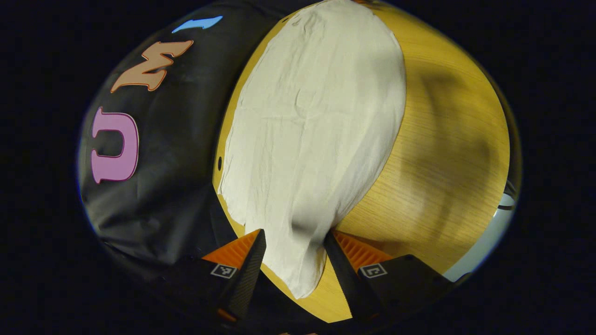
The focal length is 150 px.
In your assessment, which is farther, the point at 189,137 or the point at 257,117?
the point at 189,137

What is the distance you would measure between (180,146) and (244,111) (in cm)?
33.6

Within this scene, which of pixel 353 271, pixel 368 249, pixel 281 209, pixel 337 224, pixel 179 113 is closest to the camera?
pixel 353 271

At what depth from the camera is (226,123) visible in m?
0.487

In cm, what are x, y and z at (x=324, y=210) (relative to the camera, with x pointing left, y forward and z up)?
(-2.5, 13.9, -4.4)

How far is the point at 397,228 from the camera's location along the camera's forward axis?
91mm

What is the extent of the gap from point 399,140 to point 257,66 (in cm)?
43.0

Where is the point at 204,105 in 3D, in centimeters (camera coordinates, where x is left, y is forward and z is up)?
(37.2, 45.5, 29.4)

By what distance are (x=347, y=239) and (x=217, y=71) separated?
72.9cm

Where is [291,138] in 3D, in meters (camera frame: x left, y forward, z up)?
(0.008, 0.183, 0.046)

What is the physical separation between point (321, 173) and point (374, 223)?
7.3 cm

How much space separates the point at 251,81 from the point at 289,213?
38.7 centimetres

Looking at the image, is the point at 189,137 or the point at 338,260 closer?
the point at 338,260

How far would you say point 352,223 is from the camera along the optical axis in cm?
12.4

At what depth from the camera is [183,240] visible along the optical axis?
443mm

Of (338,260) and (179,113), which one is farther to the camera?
(179,113)

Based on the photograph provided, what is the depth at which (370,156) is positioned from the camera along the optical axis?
10.7 centimetres

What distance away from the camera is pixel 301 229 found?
0.163m

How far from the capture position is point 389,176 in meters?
0.101

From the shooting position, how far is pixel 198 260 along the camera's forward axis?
0.205 feet

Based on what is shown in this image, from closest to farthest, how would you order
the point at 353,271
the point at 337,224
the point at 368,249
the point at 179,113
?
the point at 353,271
the point at 368,249
the point at 337,224
the point at 179,113

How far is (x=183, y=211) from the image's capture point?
47.7 centimetres

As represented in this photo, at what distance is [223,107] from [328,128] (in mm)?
580
